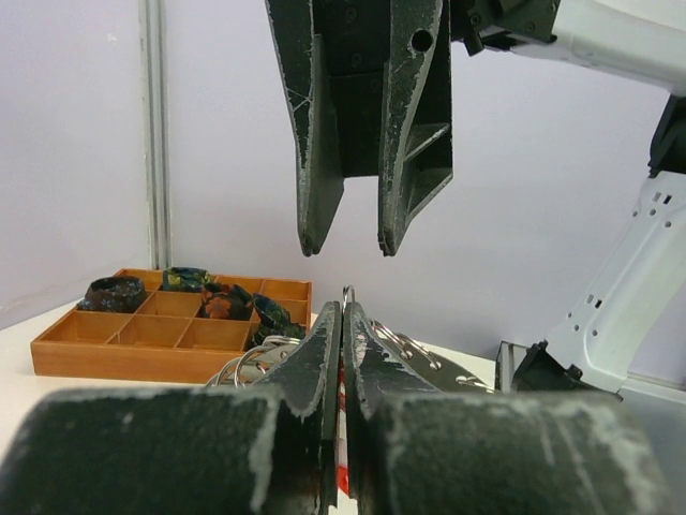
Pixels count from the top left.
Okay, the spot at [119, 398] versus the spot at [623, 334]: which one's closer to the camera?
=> The nearer one is the spot at [119, 398].
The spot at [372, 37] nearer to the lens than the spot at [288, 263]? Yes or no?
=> yes
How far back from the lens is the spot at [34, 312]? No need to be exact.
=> The camera is 68 cm from the spot at [34, 312].
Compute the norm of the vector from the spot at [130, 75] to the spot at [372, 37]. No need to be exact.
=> Somewhere around 76 cm.
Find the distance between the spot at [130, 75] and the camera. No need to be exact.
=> Its depth is about 77 cm.
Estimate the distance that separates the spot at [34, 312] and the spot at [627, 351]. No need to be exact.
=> About 82 cm, straight-line.
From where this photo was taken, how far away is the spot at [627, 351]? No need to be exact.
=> About 37 cm.
